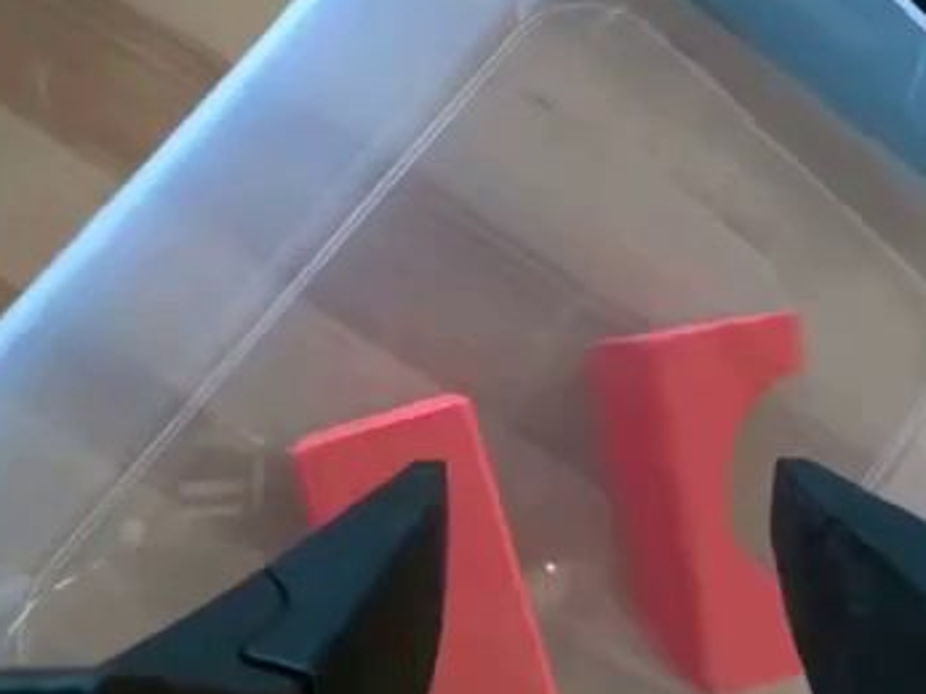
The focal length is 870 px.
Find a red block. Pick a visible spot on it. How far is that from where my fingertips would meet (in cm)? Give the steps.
Where the fingertips would meet: at (618, 493), depth ~ 10.9 cm
Red block: at (684, 380), depth ~ 16.3 cm
Ahead = object depth - fingertip depth = 16.3 - 10.9 = 5.4 cm
Right of the fingertips ~ 1.8 cm
Down from the fingertips ~ -1.2 cm
Straight-line distance = sqrt(ahead**2 + right**2 + down**2) = sqrt(5.4**2 + 1.8**2 + (-1.2)**2) = 5.8 cm
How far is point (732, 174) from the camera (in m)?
0.184
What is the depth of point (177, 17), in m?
0.166
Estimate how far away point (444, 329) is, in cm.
17.2
